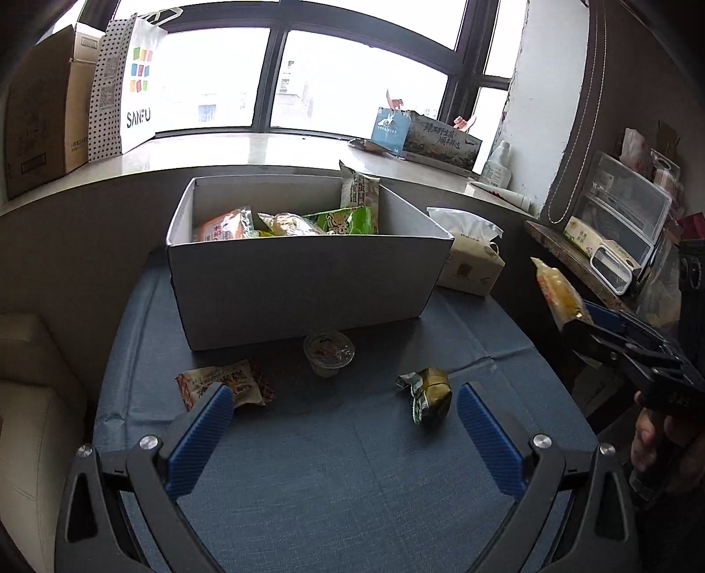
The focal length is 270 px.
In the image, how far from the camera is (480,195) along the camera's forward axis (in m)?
0.563

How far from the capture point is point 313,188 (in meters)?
0.382

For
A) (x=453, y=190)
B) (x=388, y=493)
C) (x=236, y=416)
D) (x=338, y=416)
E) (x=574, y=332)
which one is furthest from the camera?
(x=453, y=190)

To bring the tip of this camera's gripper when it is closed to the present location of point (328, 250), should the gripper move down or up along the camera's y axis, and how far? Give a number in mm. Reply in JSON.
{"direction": "up", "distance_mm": 82}

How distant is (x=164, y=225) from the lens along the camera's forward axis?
34.9 cm

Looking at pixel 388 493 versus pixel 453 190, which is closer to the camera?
pixel 388 493

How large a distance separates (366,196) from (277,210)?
0.436 feet

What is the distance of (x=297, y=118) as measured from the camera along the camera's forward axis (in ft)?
2.541

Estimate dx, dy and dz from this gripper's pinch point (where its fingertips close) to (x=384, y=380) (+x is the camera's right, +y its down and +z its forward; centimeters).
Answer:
(3.7, 4.1, 13.6)

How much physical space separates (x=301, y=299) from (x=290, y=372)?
71 millimetres

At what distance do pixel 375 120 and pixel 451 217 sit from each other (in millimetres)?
669

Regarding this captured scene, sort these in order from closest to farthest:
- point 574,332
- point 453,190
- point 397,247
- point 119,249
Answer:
point 574,332
point 397,247
point 119,249
point 453,190

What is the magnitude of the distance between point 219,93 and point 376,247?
2.866 ft

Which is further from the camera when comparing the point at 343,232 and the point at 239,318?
the point at 343,232

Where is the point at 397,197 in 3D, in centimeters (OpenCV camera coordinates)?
(7.2, -15.8, 36.9)

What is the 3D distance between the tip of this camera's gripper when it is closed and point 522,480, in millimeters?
93

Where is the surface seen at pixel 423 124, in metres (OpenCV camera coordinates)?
(0.223, -0.531, 0.647)

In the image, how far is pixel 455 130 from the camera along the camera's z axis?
67.6cm

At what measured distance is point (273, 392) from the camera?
0.748 ft

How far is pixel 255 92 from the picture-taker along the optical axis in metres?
0.656

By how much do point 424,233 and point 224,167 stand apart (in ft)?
0.996

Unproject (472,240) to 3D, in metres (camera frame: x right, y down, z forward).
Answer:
(0.205, -0.107, 0.404)

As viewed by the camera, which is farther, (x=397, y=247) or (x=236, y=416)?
(x=397, y=247)

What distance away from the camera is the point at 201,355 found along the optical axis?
0.240 meters

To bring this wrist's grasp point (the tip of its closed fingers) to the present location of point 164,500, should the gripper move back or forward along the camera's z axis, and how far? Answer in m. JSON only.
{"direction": "back", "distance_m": 0.089}

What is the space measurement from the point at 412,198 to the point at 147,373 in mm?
492

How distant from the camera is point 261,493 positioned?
0.158m
